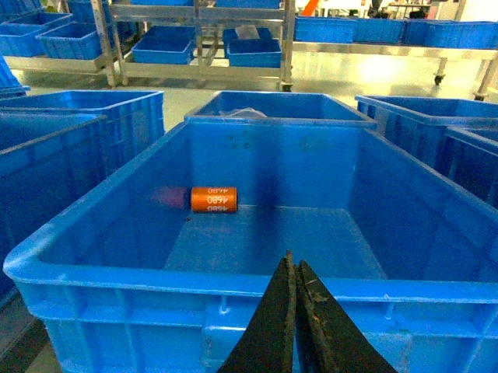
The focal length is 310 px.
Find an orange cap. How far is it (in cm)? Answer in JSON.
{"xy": [206, 200], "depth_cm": 54.4}
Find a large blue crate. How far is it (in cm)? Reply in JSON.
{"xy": [134, 279], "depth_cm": 15.1}
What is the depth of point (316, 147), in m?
0.547
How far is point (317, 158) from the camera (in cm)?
55.4
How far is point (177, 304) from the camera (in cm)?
15.9
